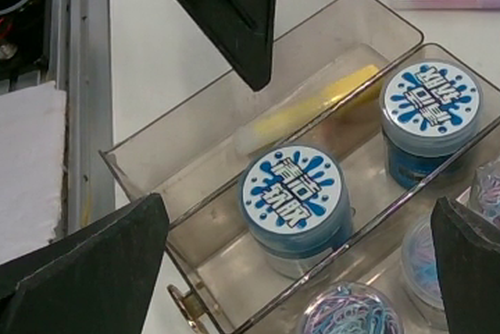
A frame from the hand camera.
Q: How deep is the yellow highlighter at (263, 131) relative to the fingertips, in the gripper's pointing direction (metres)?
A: 0.198 metres along the approach axis.
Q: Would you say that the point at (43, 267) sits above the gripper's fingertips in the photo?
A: No.
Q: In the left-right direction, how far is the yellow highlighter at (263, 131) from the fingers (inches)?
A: 1.6 inches left, approximately.
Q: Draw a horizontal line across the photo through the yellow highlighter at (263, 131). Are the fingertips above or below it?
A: In the photo, the fingertips are below the yellow highlighter at (263, 131).
